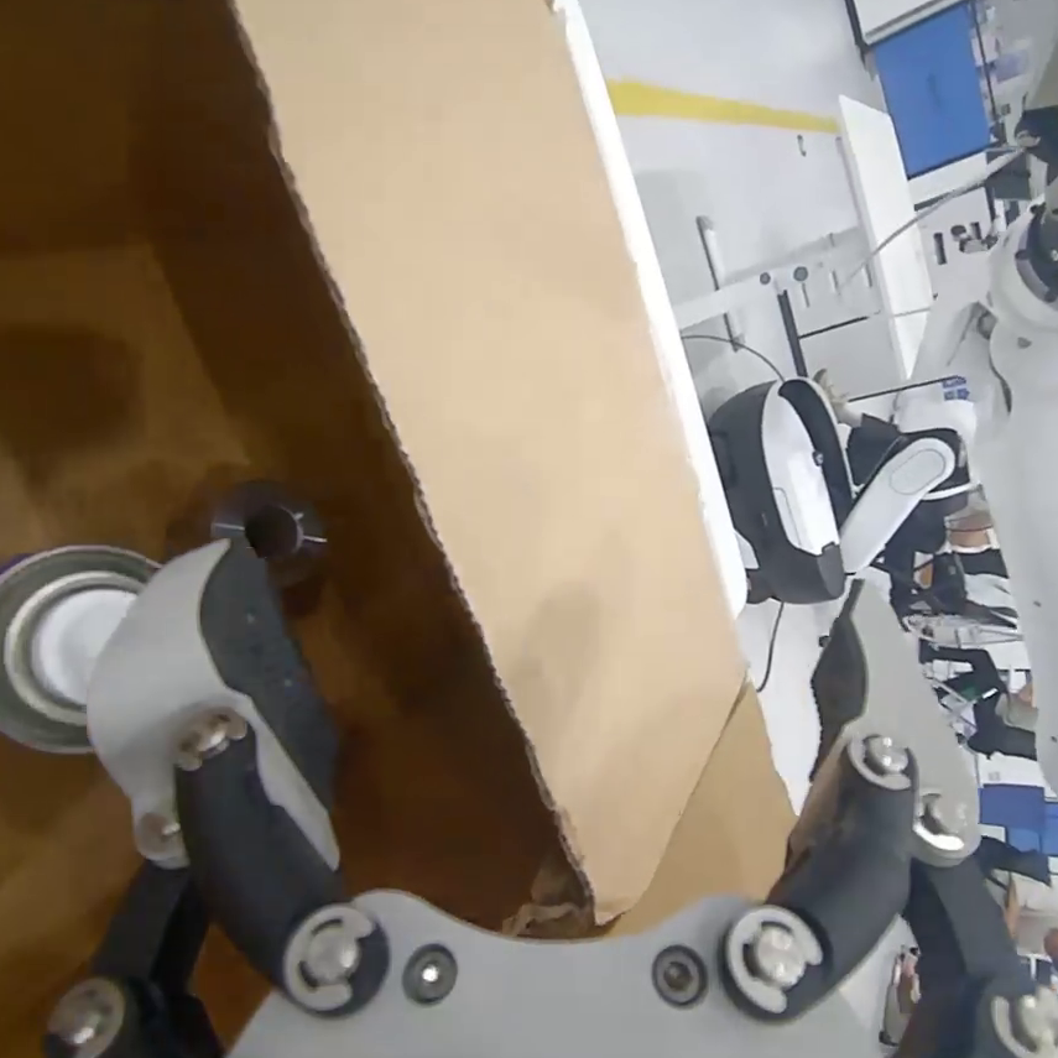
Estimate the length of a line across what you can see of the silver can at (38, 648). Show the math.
Actual size ≈ 3.9 cm
Endpoints: (7, 736), (76, 546)
Size in pixels = √((76 - 7)² + (736 - 546)²) = 202 px
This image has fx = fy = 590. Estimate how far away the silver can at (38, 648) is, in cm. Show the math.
Distance from the camera = focal length · actual size / size in pixels = 590 · 3.9 / 202 = 11.4 cm
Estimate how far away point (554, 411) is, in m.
0.146
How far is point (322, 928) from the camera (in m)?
0.062
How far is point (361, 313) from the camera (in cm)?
10.2
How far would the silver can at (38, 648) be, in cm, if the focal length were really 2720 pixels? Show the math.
Distance from the camera = focal length · actual size / size in pixels = 2720 · 3.9 / 202 = 52.5 cm
